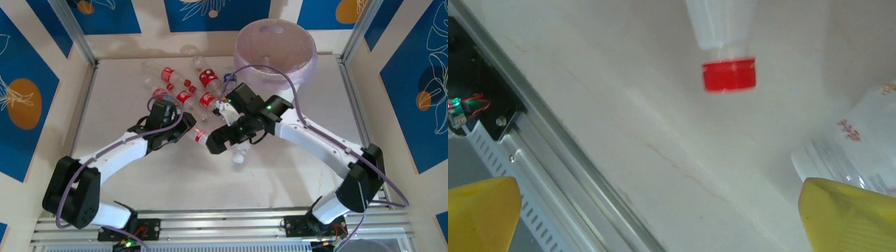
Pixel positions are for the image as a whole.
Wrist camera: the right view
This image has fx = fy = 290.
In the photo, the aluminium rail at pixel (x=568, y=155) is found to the left of the gripper.
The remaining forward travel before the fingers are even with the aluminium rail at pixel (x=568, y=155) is 20 cm.
